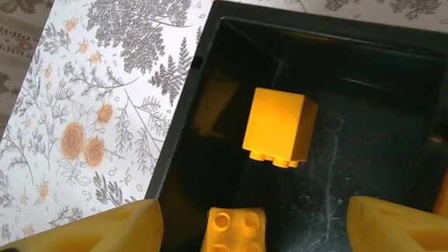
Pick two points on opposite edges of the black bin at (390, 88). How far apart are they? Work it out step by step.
Physical span ~ 12.0 cm
Opposite edges: (167, 138), (442, 177)
Span in pixels = sqrt((442 - 167)**2 + (177 - 138)**2) = 278 px
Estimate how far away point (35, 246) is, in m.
0.064
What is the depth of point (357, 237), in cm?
8.6
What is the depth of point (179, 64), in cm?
26.9
